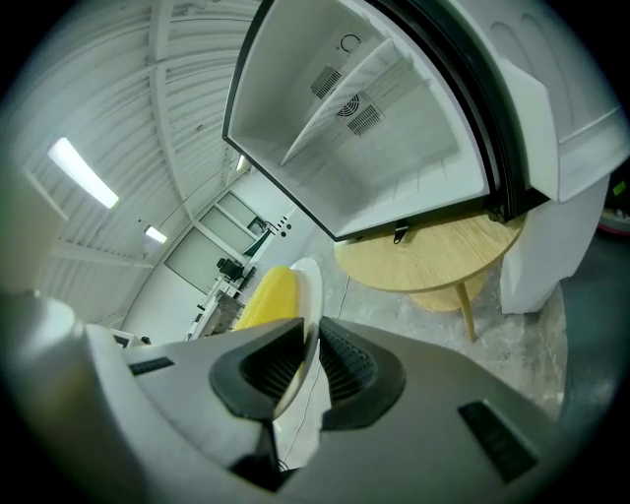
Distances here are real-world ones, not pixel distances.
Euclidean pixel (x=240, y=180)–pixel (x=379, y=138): 5553 mm
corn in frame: YES
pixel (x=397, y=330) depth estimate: 781 mm
